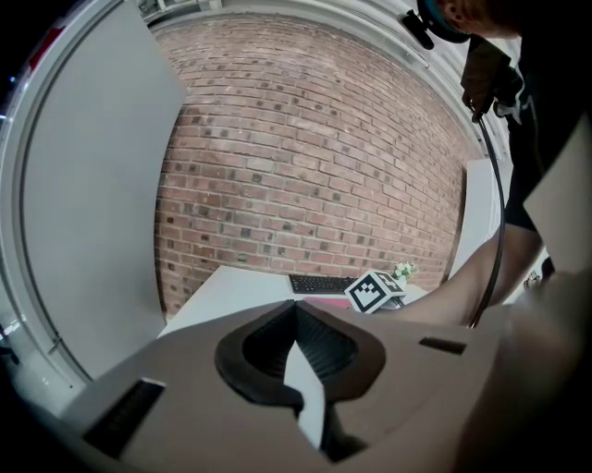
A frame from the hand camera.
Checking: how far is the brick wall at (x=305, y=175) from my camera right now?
Estimated at 58 centimeters.

